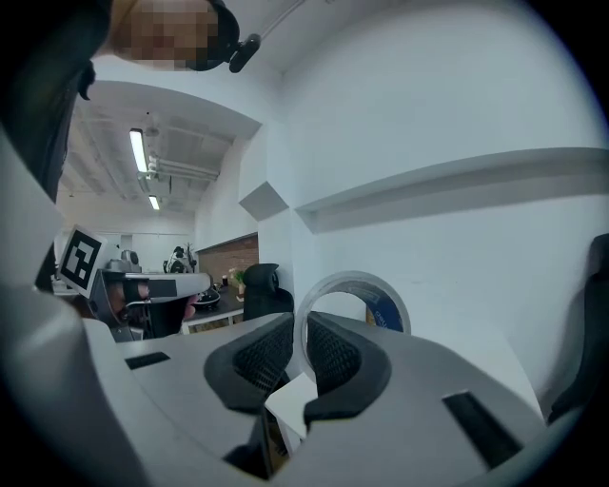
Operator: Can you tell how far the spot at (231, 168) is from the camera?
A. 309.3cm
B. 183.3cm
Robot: B.
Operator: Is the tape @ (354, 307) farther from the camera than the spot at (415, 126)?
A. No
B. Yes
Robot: B.
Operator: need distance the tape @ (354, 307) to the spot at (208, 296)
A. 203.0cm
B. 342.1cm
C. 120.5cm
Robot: C.
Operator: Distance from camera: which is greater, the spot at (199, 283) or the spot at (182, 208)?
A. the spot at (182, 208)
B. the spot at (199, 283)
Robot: A.
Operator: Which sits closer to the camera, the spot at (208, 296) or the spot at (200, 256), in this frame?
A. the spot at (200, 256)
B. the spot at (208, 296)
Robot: B.
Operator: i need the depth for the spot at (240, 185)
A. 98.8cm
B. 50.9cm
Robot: A.
